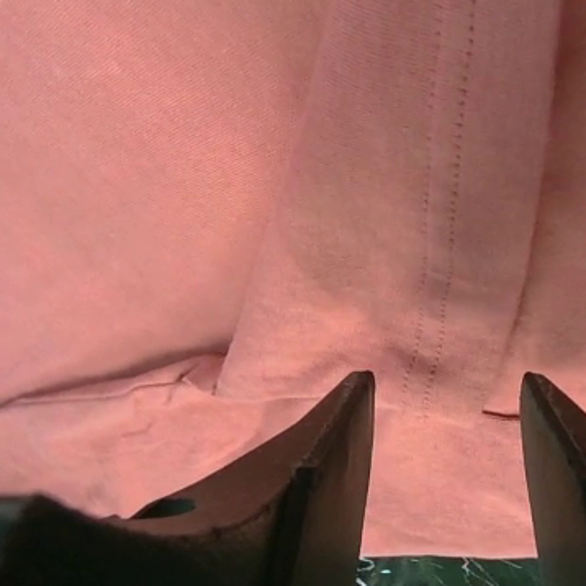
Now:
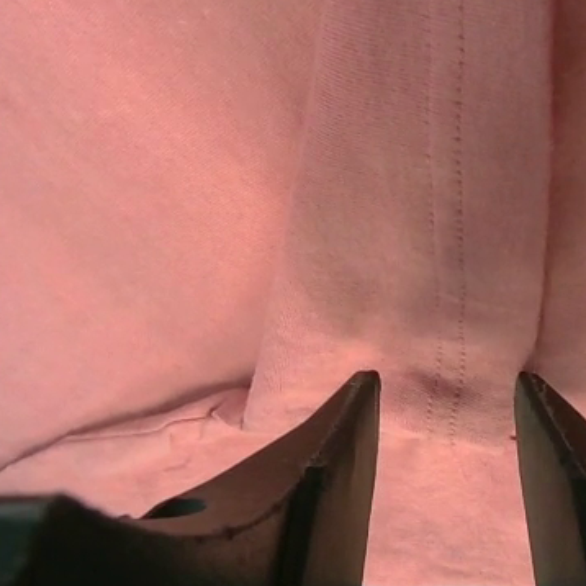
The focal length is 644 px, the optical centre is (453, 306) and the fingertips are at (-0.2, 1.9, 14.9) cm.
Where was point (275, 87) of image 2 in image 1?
[276, 60]
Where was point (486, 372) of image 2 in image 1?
[463, 351]
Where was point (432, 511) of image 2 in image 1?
[398, 480]
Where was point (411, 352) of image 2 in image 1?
[392, 328]
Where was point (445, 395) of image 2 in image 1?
[421, 372]
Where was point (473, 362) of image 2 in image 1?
[451, 341]
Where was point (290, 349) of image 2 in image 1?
[272, 318]
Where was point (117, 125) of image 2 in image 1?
[103, 85]
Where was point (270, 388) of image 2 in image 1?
[249, 356]
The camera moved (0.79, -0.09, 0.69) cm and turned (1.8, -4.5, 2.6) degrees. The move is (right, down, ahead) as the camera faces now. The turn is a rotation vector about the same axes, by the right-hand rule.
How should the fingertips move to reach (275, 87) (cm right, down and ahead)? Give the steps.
Match in image 1: (276, 60)
Lens distortion: small
Corrected for the turn = (276, 60) rotated by (-1.8, 4.5, -2.6) degrees = (321, 94)
Disparity in x = 321 − 275 = 46 px
Pixels from centre = 321 − 453 = -132 px
Depth = (focal length × move right − pixels from centre × move ahead) ÷ disparity = (644 × 0.79 − (-132) × 0.69) ÷ 46 = (508.76 − (-91.08)) ÷ 46 = 599.84 ÷ 46 = 13.0 cm
Right of the camera = (x − centre x) × depth ÷ focal length = (275 − 453) × 13.0 ÷ 644 = -3.6 cm
Down from the camera = (y − centre y) × depth ÷ focal length = (87 − 306) × 13.0 ÷ 644 = -4.4 cm
Offset = (right, down, depth) − fingertips = (-3.6, -4.4, 13.0) − (-0.2, 1.9, 14.9) = (-3.4, -6.3, -1.9) cm
Between the fingers? no
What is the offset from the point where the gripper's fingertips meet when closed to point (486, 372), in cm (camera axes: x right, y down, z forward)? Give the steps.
Match in image 1: (463, 351)
Lens distortion: small
Corrected for the turn = (463, 351) rotated by (-1.8, 4.5, -2.6) degrees = (516, 370)
Disparity in x = 516 − 486 = 30 px
Pixels from centre = 516 − 453 = 63 px
Depth = (focal length × move right − pixels from centre × move ahead) ÷ disparity = (644 × 0.79 − 63 × 0.69) ÷ 30 = (508.76 − 43.47) ÷ 30 = 465.29 ÷ 30 = 15.5 cm
Right of the camera = (x − centre x) × depth ÷ focal length = (486 − 453) × 15.5 ÷ 644 = 0.8 cm
Down from the camera = (y − centre y) × depth ÷ focal length = (372 − 306) × 15.5 ÷ 644 = 1.6 cm
Offset = (right, down, depth) − fingertips = (0.8, 1.6, 15.5) − (-0.2, 1.9, 14.9) = (1.0, -0.3, 0.6) cm
Between the fingers? maybe
